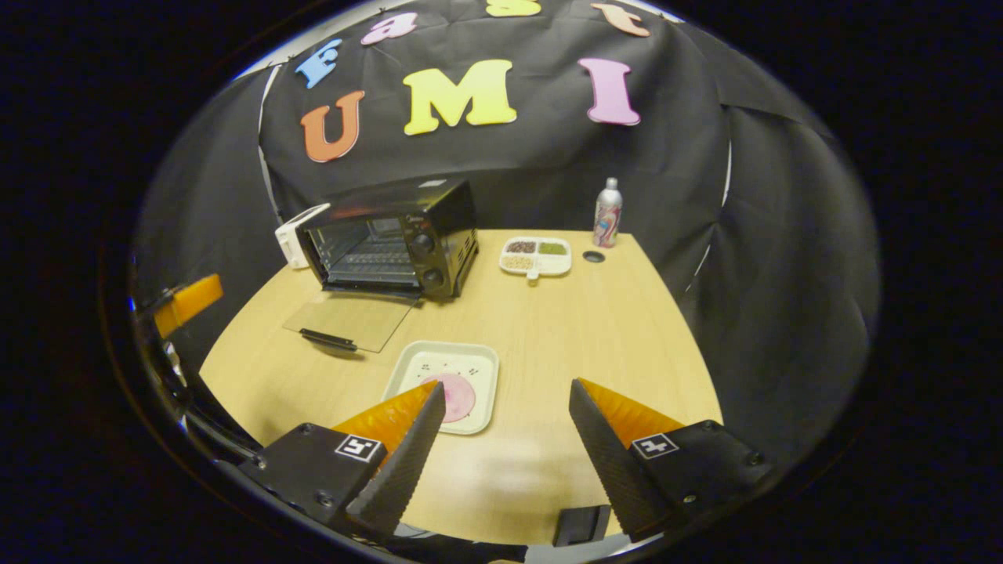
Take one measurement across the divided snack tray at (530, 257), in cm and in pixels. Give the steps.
True size ≈ 16.0 cm
Opposite edges: (499, 258), (571, 258)
Size in pixels = 571 − 499 = 72 px
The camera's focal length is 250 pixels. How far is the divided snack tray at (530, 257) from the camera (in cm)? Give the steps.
Depth = focal length × true size / size in pixels = 250 × 16.0 / 72 = 55.6 cm
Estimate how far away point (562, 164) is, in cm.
64.3
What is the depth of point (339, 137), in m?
0.584
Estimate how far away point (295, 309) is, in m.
0.455
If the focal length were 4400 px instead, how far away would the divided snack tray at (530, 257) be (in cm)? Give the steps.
Depth = focal length × true size / size in pixels = 4400 × 16.0 / 72 = 977.8 cm
